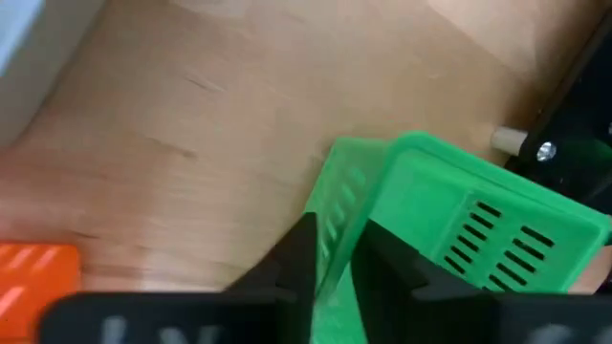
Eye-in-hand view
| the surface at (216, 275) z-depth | 14.2 centimeters |
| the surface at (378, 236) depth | 8.2 centimeters |
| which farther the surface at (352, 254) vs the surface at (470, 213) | the surface at (470, 213) |
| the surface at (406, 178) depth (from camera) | 15.0 centimeters |
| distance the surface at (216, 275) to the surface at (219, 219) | 2.9 centimeters |
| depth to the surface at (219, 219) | 13.3 centimeters |
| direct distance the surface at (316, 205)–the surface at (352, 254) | 3.6 centimeters |
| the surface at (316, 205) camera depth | 12.5 centimeters |
